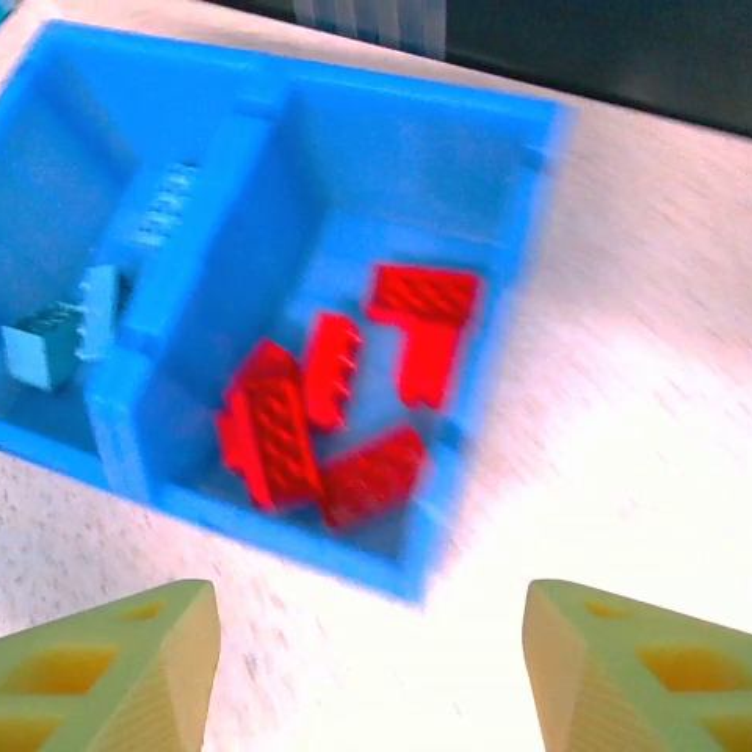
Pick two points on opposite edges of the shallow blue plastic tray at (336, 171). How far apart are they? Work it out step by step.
True span: about 23.9 cm
Opposite edges: (127, 496), (280, 58)
Span in pixels = sqrt((280 - 127)^2 + (496 - 58)^2) = 464 px
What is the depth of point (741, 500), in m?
0.322
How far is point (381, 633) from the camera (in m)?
0.323
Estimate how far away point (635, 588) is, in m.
0.315
